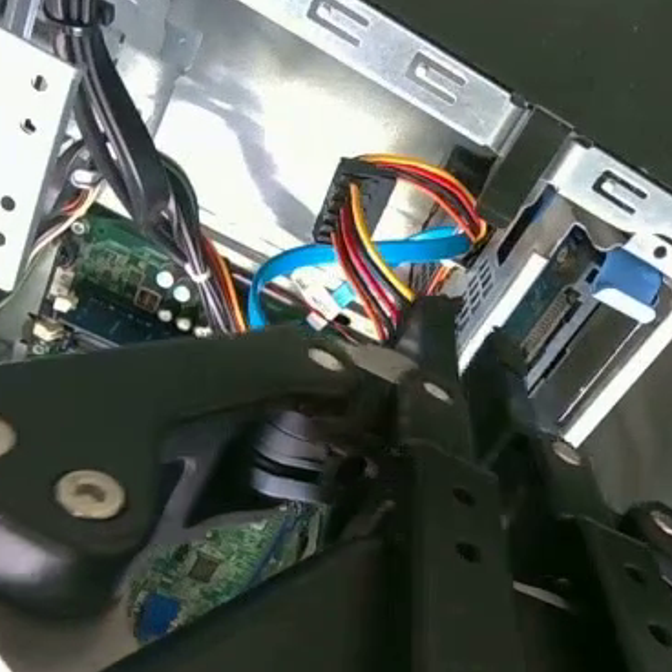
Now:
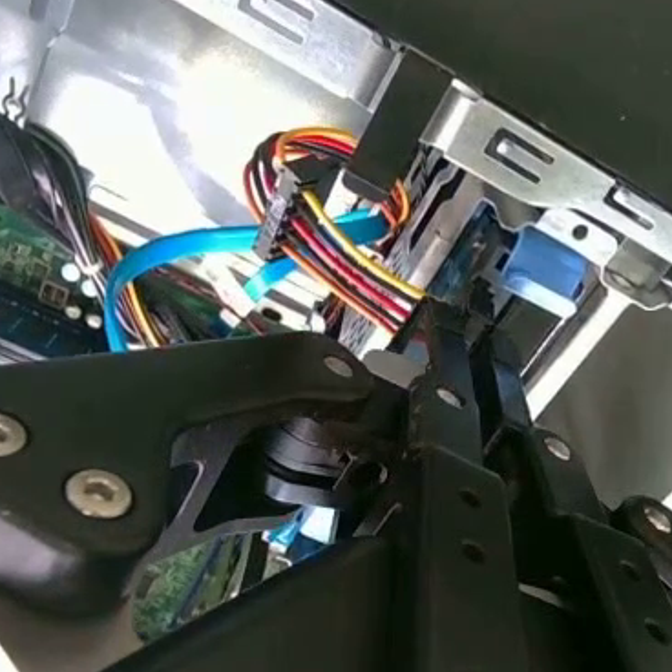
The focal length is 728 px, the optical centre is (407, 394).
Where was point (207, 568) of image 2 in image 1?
[272, 553]
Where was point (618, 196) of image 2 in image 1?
out of view
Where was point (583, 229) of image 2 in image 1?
[663, 249]
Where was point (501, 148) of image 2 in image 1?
[605, 186]
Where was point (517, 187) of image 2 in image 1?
[614, 216]
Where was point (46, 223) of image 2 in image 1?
[164, 237]
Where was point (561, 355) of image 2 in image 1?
[635, 354]
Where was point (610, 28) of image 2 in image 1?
out of view
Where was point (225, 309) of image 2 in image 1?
[313, 313]
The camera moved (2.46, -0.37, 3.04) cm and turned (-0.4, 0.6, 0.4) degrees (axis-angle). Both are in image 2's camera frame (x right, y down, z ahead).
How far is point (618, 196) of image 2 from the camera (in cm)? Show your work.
Match in image 1: out of view, so can't triangulate
Estimated depth ≈ 13.2 cm
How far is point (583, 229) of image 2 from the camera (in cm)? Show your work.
Match in image 1: (663, 249)
Lens distortion: small
Without the rotation = (663, 249) rotated by (0.4, -0.6, -0.4) degrees = (654, 242)
Shift in x = 654 − 583 = 71 px
Pixels from centre = 654 − 407 = 247 px
Depth = (focal length × move right − pixels from centre × move ahead) ÷ shift = (728 × 2.46 − 247 × 3.04) ÷ 71 = (1790.88 − 750.88) ÷ 71 = 1040 ÷ 71 = 14.6 cm
